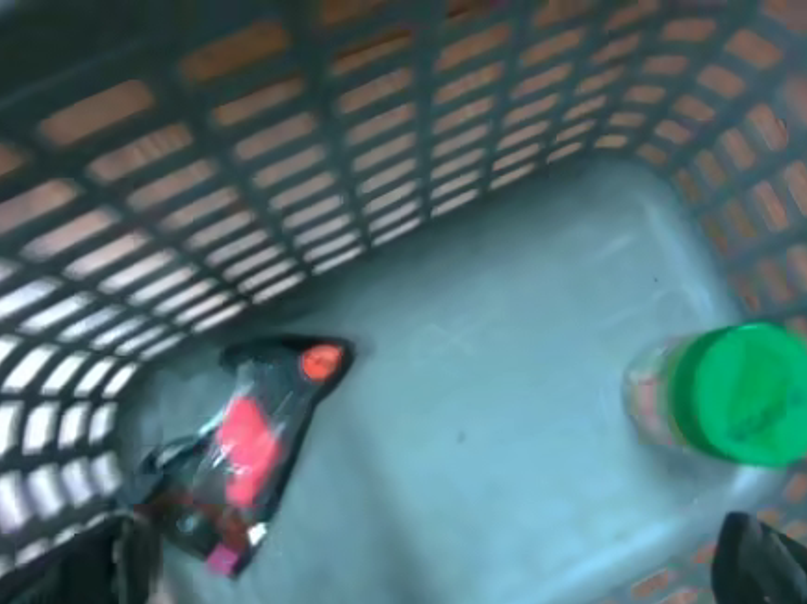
From fingertips to the red packet @ <255, 445>, what's the distance? -> about 247 millimetres
In image terms, is the green cap @ <735, 388> left of the end effector? (Y/N) -> N
distance camera the green cap @ <735, 388> -> about 271 millimetres
